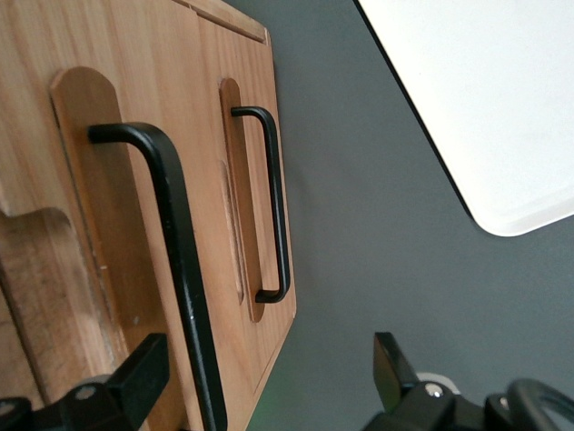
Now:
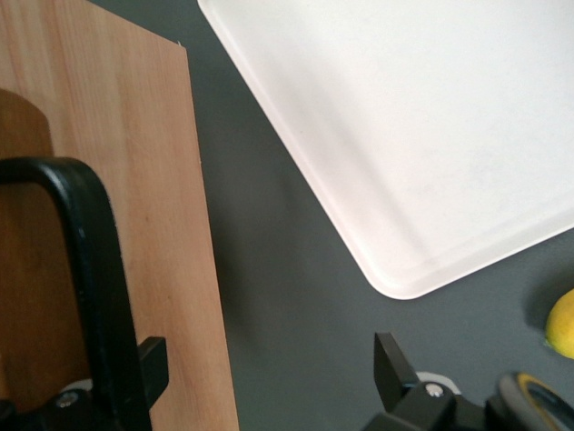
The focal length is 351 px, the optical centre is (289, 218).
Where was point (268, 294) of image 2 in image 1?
[363, 234]
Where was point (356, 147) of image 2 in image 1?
[478, 92]
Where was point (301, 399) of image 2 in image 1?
[385, 328]
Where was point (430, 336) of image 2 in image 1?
[522, 269]
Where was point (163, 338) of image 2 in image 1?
on the gripper
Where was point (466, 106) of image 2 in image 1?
out of view
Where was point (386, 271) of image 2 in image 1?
[490, 211]
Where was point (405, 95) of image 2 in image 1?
[540, 39]
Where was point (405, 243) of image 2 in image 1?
[513, 185]
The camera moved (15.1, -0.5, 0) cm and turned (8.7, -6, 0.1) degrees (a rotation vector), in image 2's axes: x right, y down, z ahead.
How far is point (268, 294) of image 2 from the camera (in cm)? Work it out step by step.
In image 1: (363, 234)
Lens distortion: small
Without the rotation = (363, 234) rotated by (-8.7, 6, -0.1) degrees = (404, 289)
Shift in x = 404 − 268 = 136 px
Pixels from centre = 404 − 289 = 115 px
Depth = (focal length × move right − pixels from centre × move ahead) / shift = (351 × 15.1 − 115 × 0) / 136 = (5300.1 − 0) / 136 = 5300.1 / 136 = 39.0 cm
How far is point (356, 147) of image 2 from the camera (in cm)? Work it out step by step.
In image 1: (478, 92)
Lens distortion: small
Without the rotation = (478, 92) rotated by (-8.7, 6, -0.1) degrees = (519, 143)
Shift in x = 519 − 356 = 163 px
Pixels from centre = 519 − 289 = 230 px
Depth = (focal length × move right − pixels from centre × move ahead) / shift = (351 × 15.1 − 230 × 0) / 163 = (5300.1 − 0) / 163 = 5300.1 / 163 = 32.5 cm
